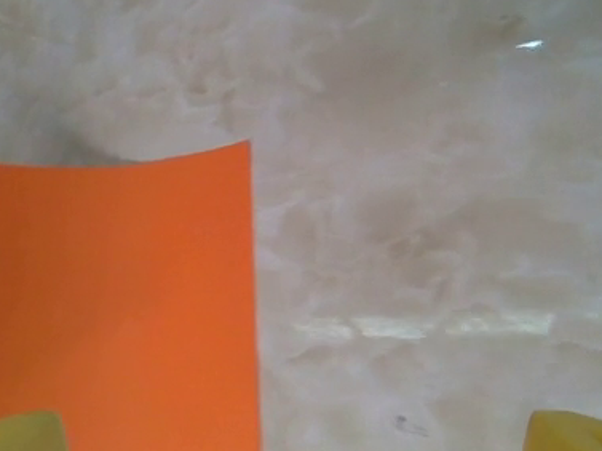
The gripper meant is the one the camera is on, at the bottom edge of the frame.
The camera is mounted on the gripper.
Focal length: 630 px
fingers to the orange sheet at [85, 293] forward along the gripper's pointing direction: 7.9 inches
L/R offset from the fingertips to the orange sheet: Left 4.2 inches
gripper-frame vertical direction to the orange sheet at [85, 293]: Down
